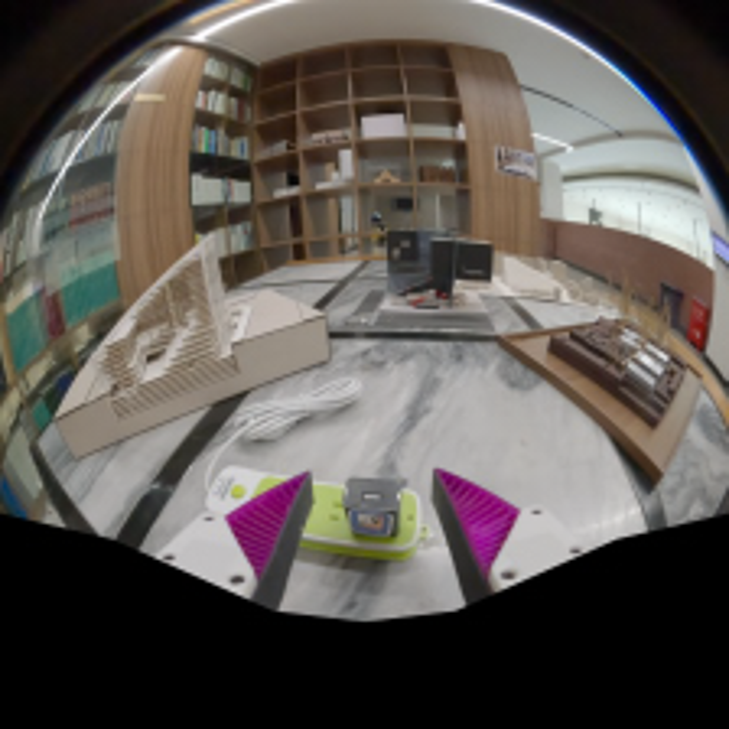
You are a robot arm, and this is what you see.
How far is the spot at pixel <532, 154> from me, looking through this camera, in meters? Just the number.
1.796
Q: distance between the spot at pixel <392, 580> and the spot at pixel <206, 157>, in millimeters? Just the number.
2833
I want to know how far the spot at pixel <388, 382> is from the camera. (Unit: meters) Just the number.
0.443
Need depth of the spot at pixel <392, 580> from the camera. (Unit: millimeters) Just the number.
177
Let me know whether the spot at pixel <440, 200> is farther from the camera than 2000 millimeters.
yes
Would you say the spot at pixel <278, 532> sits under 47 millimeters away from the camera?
no
